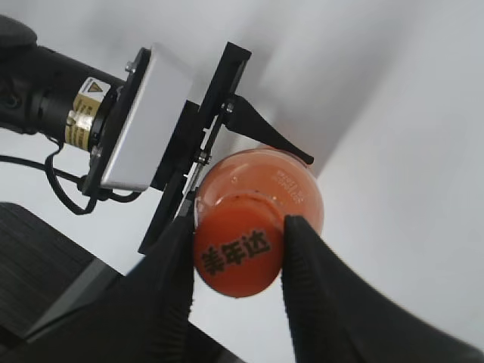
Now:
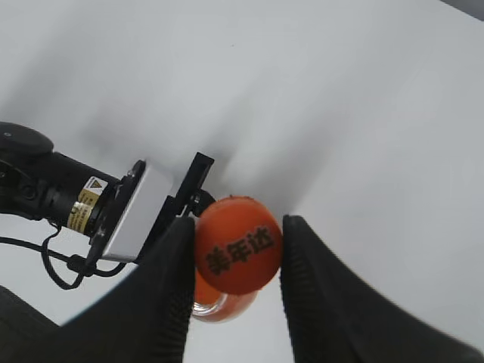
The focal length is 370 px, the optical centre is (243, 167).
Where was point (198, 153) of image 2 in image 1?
[229, 44]
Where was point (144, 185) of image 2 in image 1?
[150, 85]
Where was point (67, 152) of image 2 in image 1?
[71, 50]
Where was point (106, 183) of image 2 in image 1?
[108, 86]
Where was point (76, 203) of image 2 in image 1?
[71, 113]
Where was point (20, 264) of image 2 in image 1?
[35, 182]
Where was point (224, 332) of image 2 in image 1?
hidden
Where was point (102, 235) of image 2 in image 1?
[98, 156]
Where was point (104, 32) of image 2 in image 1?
out of view
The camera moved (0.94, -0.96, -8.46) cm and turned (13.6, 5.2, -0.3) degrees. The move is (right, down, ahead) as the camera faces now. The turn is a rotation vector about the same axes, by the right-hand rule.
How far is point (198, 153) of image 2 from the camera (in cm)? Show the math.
In image 1: (229, 44)
Lens distortion: small
With the camera's turn undone = (229, 44) rotated by (-13.6, -5.2, 0.3) degrees = (197, 135)
Disparity in y = 135 - 153 = -18 px
Pixels from centre = 135 - 167 = -32 px
Depth = (focal length * move down - pixels from centre * move ahead) / disparity = (370 * (-0.96) - (-32) * (-8.46)) / (-18) = (-355.2 - 270.72) / (-18) = -625.92 / (-18) = 34.8 cm
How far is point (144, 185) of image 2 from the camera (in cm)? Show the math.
In image 1: (150, 85)
Lens distortion: small
With the camera's turn undone = (150, 85) rotated by (-13.6, -5.2, 0.3) degrees = (116, 173)
Disparity in x = 116 - 144 = -28 px
Pixels from centre = 116 - 243 = -127 px
Depth = (focal length * move right - pixels from centre * move ahead) / disparity = (370 * 0.94 - (-127) * (-8.46)) / (-28) = (347.8 - 1074.42) / (-28) = -726.62 / (-28) = 26.0 cm
